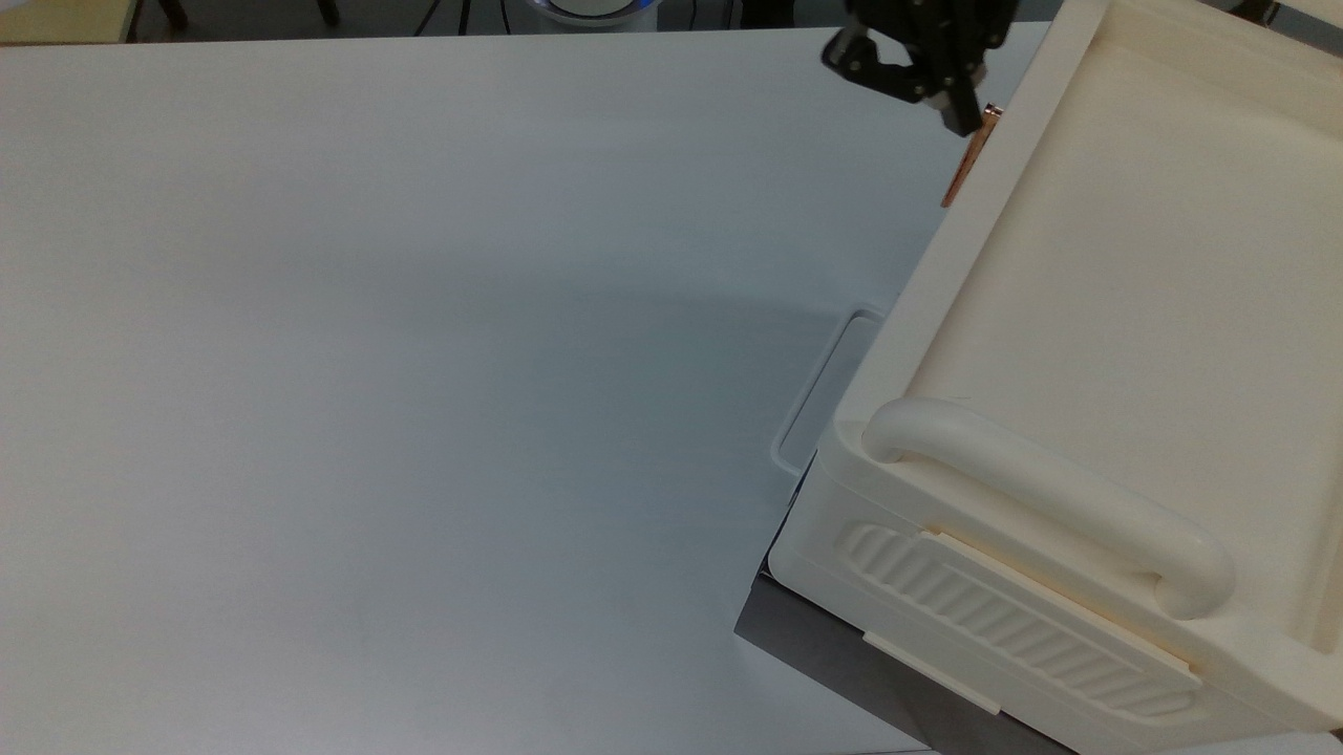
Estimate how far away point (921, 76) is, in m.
0.531
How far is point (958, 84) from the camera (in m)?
0.540
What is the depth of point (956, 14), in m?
0.506
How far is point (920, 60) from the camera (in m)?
0.542
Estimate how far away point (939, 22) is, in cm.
51.0
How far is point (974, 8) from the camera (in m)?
0.506
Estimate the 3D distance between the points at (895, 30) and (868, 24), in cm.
1.7
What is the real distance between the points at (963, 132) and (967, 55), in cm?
4.9
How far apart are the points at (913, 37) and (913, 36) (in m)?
0.001
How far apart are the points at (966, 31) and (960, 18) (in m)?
0.010
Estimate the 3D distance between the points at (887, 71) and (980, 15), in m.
0.075
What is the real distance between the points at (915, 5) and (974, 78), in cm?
7.6
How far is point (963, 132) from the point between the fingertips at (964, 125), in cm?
1.3
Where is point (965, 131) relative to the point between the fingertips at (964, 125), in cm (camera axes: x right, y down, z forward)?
-0.3, 0.7, -1.1
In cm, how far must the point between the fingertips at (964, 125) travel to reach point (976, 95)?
2.6
